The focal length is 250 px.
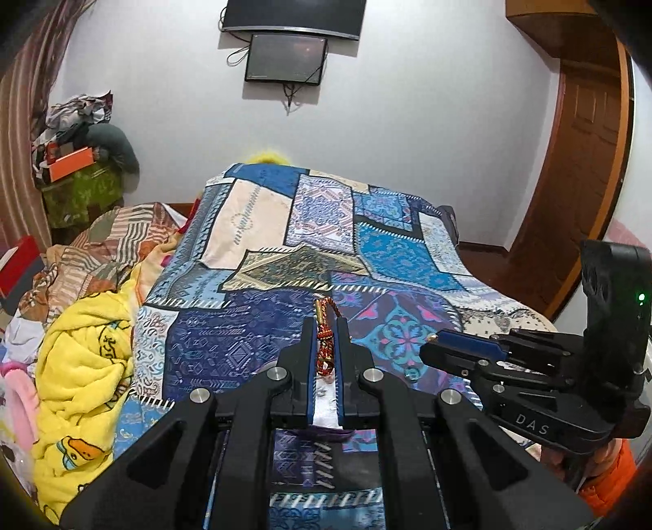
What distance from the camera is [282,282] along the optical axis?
36.1 centimetres

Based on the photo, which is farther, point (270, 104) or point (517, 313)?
point (270, 104)

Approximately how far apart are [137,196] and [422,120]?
1.889 metres

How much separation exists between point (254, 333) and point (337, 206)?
1.654ft

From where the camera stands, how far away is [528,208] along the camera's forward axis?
1.607 m

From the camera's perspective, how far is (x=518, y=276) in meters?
1.687

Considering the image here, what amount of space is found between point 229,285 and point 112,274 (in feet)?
1.605

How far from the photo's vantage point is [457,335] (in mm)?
164

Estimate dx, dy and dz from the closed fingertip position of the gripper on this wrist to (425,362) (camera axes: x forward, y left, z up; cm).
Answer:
(2.8, -7.1, -3.6)

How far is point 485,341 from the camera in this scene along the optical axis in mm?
148

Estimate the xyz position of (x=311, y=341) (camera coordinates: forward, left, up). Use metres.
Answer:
(0.100, 0.006, -0.033)

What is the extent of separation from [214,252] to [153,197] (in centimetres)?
130.8

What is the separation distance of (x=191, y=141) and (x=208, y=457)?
5.081 ft

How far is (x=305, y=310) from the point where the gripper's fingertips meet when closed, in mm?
192

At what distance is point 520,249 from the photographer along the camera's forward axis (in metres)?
1.713

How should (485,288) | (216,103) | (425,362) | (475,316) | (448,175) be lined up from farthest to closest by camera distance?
(448,175)
(216,103)
(485,288)
(475,316)
(425,362)

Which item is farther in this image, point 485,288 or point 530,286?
point 530,286

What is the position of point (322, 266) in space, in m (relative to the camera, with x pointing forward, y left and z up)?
(0.417, 0.007, -0.005)

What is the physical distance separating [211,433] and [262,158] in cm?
143.4

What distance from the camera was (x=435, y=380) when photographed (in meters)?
0.258

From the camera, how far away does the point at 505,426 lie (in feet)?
0.241

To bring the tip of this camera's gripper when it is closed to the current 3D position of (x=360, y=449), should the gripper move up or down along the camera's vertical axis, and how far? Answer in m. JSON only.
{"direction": "down", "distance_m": 0.138}

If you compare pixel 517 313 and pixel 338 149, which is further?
pixel 338 149

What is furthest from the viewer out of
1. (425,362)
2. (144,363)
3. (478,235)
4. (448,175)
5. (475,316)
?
(478,235)

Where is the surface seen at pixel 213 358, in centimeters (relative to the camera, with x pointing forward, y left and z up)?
(24.5, 12.7, -10.7)

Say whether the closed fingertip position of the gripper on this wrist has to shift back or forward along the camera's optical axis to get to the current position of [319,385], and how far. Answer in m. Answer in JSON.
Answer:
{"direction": "forward", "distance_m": 0.084}

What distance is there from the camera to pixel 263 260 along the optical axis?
47.9cm
